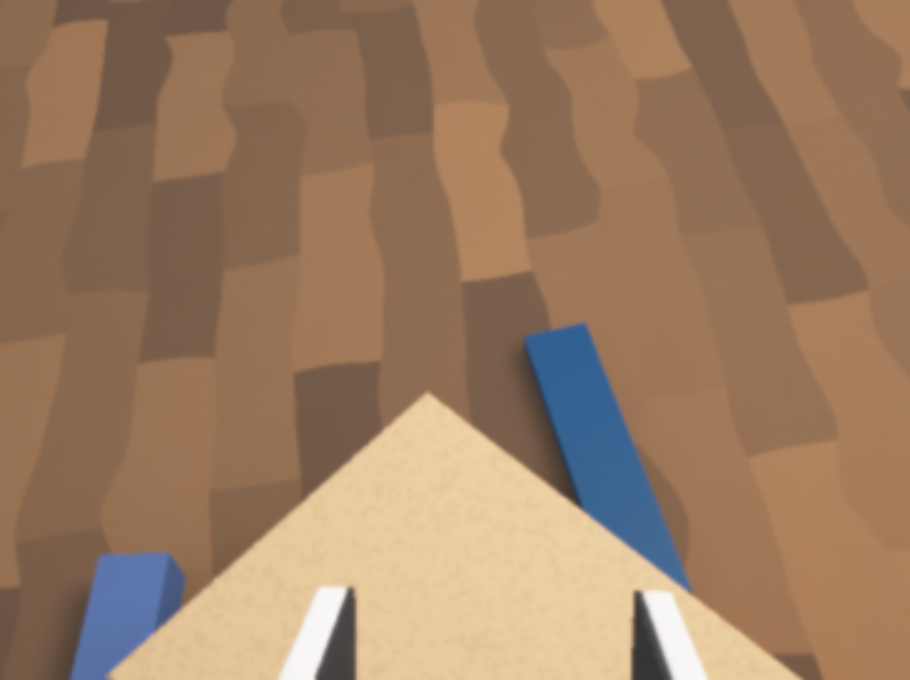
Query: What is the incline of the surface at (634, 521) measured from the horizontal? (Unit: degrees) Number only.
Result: 0
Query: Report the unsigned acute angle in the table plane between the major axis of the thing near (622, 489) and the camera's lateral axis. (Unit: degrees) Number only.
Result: 77
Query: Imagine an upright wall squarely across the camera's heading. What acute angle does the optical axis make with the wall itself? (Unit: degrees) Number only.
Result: 38
